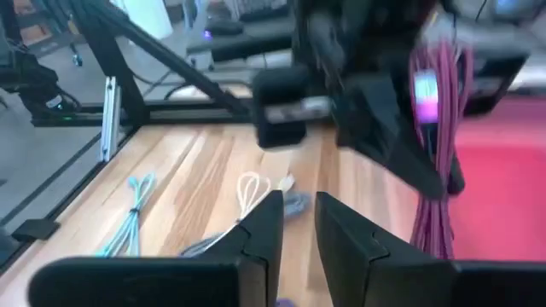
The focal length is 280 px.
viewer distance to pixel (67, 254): 33.7 cm.
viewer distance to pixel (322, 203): 9.3 cm.
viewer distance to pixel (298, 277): 27.6 cm.
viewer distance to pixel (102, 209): 38.8 cm.
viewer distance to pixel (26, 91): 55.6 cm.
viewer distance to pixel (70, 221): 37.9 cm.
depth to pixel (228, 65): 74.9 cm.
